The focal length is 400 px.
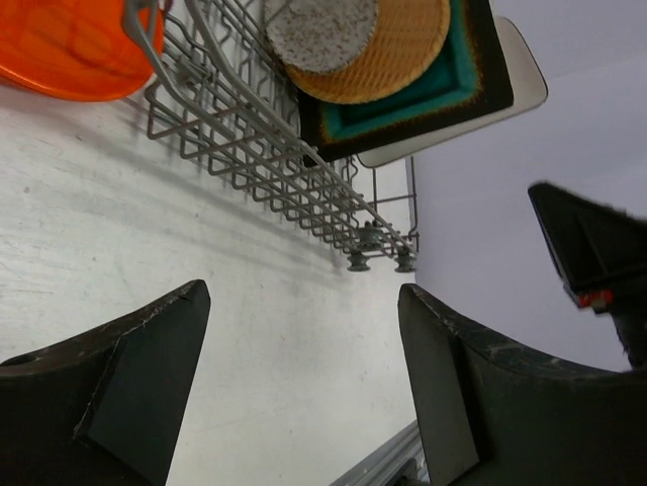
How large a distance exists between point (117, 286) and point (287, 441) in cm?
22.5

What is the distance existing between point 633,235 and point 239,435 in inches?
12.68

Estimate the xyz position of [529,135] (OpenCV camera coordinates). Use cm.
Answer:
(47.0, -24.5, 86.7)

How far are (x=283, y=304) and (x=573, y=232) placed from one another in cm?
24.8

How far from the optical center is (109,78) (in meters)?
0.215

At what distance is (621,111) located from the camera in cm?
79.6

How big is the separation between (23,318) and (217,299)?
0.441 ft

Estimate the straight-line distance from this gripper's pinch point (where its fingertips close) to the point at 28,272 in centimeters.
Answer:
13.7

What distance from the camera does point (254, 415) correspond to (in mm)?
325

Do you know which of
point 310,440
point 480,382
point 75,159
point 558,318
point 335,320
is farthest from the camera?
point 558,318

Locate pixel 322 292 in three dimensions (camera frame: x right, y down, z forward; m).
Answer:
(0.008, 0.053, 0.463)

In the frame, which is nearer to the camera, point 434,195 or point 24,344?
point 24,344

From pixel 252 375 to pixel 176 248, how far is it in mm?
127

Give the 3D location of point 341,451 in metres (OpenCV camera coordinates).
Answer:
(0.029, 0.237, 0.458)

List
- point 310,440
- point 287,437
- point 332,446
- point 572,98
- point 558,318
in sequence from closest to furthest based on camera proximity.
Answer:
point 287,437
point 310,440
point 332,446
point 558,318
point 572,98

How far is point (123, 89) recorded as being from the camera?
21.7 centimetres

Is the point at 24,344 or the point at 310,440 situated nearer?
the point at 24,344

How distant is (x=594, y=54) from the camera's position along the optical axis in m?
0.797

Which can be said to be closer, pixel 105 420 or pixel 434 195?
pixel 105 420

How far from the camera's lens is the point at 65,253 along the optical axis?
8.01 inches

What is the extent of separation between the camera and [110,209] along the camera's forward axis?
0.754 ft

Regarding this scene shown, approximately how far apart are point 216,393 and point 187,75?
0.234 meters

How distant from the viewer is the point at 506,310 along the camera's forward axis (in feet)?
2.710

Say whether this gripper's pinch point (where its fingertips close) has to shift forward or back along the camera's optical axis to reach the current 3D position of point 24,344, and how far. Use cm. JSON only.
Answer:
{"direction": "forward", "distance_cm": 3.3}

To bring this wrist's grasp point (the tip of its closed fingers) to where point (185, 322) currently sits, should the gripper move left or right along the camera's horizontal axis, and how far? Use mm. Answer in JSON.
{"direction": "left", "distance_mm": 36}

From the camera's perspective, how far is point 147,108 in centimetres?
26.2

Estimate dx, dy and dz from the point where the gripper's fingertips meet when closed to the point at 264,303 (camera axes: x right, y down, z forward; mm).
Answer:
(-41, 34, 206)
